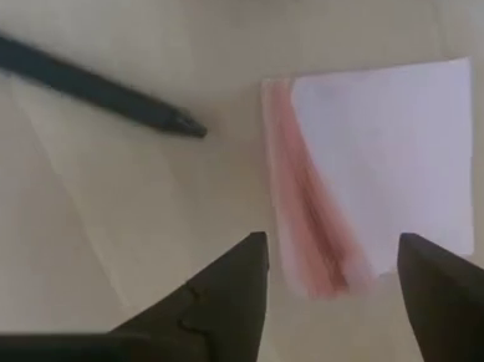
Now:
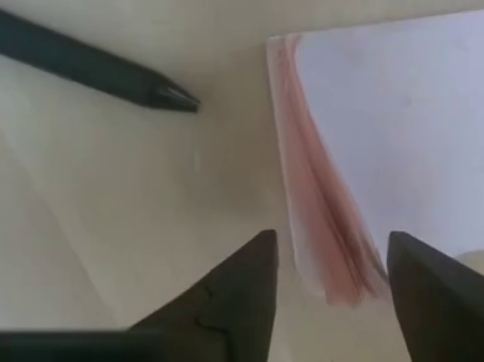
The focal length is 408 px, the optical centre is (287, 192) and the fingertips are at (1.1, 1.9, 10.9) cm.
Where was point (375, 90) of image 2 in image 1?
[351, 123]
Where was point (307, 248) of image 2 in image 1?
[292, 249]
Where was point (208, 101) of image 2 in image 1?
[213, 129]
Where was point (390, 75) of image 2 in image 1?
[363, 112]
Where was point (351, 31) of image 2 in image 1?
[332, 77]
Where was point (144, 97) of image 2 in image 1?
[161, 125]
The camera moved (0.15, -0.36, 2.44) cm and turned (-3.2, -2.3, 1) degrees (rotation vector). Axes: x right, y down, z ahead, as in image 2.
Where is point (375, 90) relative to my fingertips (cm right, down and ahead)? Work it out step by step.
In image 1: (351, 123)
Lens distortion: small
Corrected for the turn = (351, 123) rotated by (3.2, 2.3, -1) degrees = (367, 97)
Shift in x = 367 − 375 = -8 px, too small to triangulate
Depth ≈ 11.4 cm
Right of the camera = (x − centre x) × depth ÷ focal length = (375 − 287) × 11.4 ÷ 408 = 2.5 cm
Down from the camera = (y − centre y) × depth ÷ focal length = (90 − 192) × 11.4 ÷ 408 = -2.9 cm
Offset = (right, down, depth) − fingertips = (2.5, -2.9, 11.4) − (1.1, 1.9, 10.9) = (1.4, -4.8, 0.5) cm
Would the fingertips close on that exact spot? no
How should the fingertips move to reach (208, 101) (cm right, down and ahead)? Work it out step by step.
In image 1: (213, 129)
Lens distortion: small
Corrected for the turn = (213, 129) rotated by (3.2, 2.3, -1) degrees = (228, 107)
Shift in x = 228 − 208 = 20 px
Pixels from centre = 228 − 287 = -59 px
Depth = (focal length × move right − pixels from centre × move ahead) ÷ shift = (408 × 0.15 − (-59) × 2.44) ÷ 20 = (61.2 − (-143.96)) ÷ 20 = 205.16 ÷ 20 = 10.3 cm
Right of the camera = (x − centre x) × depth ÷ focal length = (208 − 287) × 10.3 ÷ 408 = -2.0 cm
Down from the camera = (y − centre y) × depth ÷ focal length = (101 − 192) × 10.3 ÷ 408 = -2.3 cm
Offset = (right, down, depth) − fingertips = (-2.0, -2.3, 10.3) − (1.1, 1.9, 10.9) = (-3.1, -4.2, -0.6) cm
Would the fingertips close on that exact spot? no
